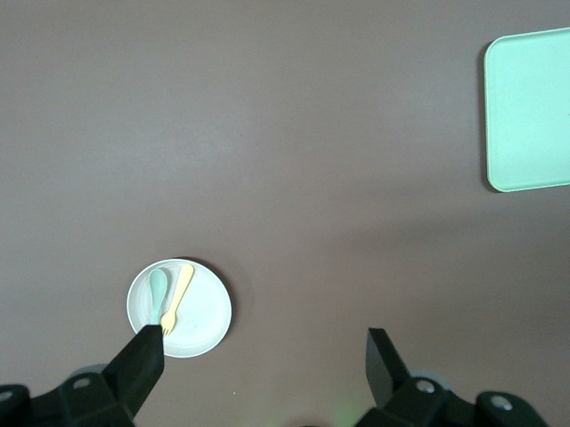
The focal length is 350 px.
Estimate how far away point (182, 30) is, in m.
0.59
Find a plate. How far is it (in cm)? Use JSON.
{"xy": [527, 66], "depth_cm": 58.9}
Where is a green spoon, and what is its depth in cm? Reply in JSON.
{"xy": [158, 282], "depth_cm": 65.2}
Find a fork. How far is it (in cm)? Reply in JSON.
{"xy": [187, 271], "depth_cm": 65.1}
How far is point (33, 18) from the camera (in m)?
0.59
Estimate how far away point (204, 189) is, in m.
0.64
